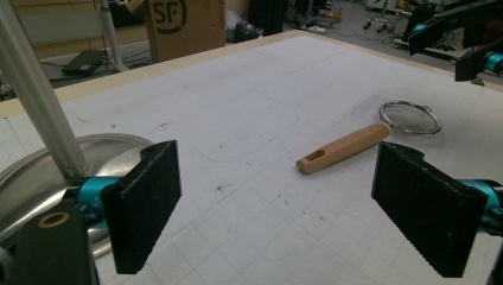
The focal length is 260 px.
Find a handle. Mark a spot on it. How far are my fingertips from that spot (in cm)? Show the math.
Where the fingertips would meet: pixel (273, 159), depth ≈ 11.4 cm
Handle: pixel (362, 139), depth ≈ 27.2 cm
Forward = object depth − fingertip depth = 27.2 − 11.4 = 15.8 cm
Right of the fingertips ≈ 10.8 cm
Down from the fingertips ≈ -1.1 cm
Distance = √(forward² + right² + down²) = √(15.8² + 10.8² + (-1.1)²) = 19.2 cm
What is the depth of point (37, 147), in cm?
25.5
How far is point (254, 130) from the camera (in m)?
0.307
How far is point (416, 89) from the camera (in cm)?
44.4
